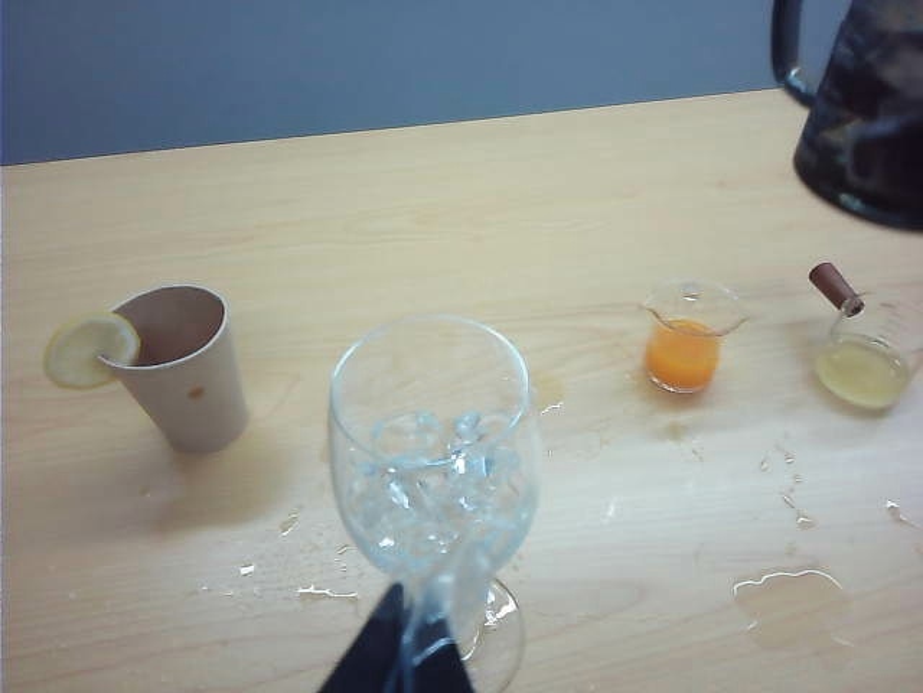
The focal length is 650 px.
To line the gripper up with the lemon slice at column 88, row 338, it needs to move 20.8 cm left.
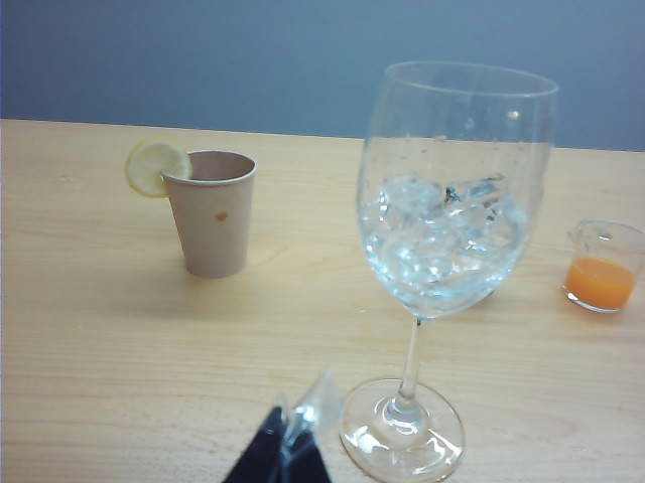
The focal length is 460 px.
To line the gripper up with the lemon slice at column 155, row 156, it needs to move 12.7 cm left.
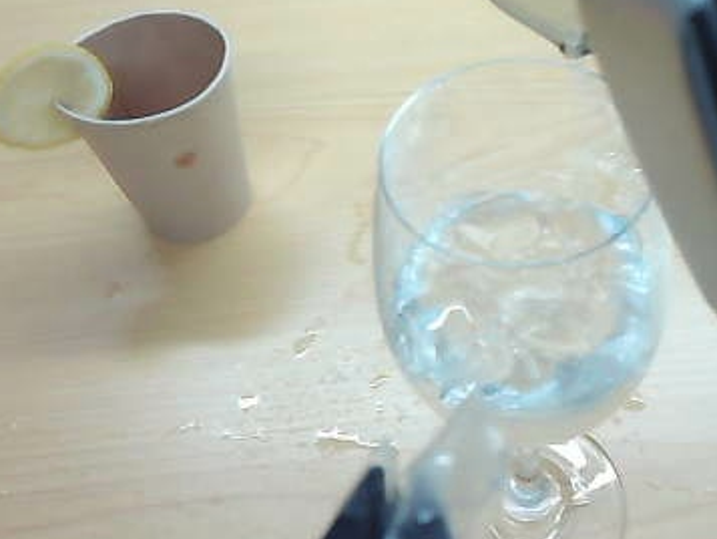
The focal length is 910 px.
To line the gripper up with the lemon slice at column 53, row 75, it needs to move 17.1 cm left.
